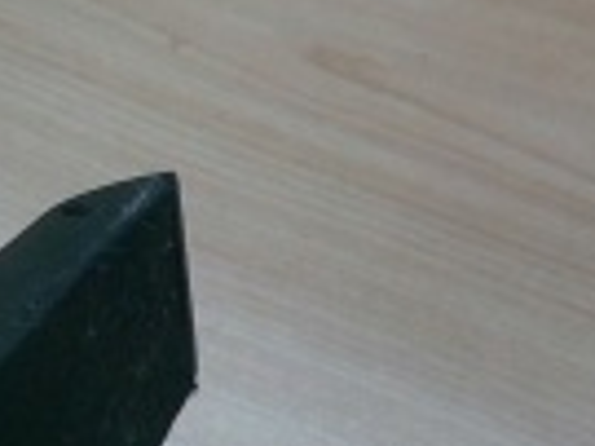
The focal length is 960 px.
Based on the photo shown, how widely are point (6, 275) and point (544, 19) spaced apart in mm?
201

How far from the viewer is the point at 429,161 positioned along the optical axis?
23.4 centimetres

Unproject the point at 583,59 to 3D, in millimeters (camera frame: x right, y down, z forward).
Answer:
(76, -43, 244)

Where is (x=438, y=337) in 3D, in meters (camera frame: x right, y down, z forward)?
(0.032, 0.025, 0.211)

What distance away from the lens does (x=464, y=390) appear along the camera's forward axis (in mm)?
204

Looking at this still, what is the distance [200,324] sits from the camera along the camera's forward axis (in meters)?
0.221

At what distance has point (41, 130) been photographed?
0.831 ft

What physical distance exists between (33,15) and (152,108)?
48mm

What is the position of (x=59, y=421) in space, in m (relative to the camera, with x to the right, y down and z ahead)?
(-0.017, 0.015, 0.078)

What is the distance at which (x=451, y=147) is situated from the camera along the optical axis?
0.771 ft

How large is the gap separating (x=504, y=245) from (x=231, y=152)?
0.233 ft

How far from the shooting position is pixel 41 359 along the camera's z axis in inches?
2.98

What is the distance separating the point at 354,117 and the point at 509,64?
0.142 ft

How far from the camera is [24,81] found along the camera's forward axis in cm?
26.2

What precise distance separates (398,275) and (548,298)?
0.034 m

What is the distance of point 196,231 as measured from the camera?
23.3 cm

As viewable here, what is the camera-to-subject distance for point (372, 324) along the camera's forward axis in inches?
8.47

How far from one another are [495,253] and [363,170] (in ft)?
0.128
